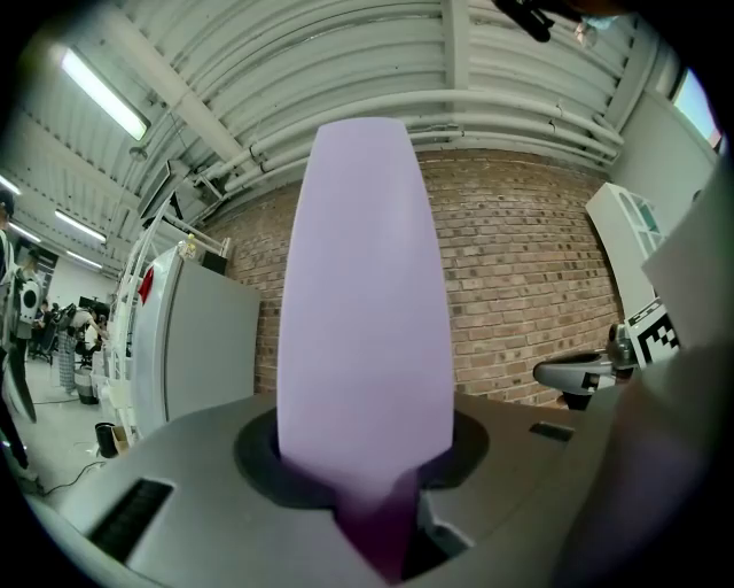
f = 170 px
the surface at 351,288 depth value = 2.8 in
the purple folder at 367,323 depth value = 2.6 in
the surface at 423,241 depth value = 2.9 in
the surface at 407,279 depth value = 2.8 in
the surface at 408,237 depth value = 3.0 in
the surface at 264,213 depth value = 51.8 in
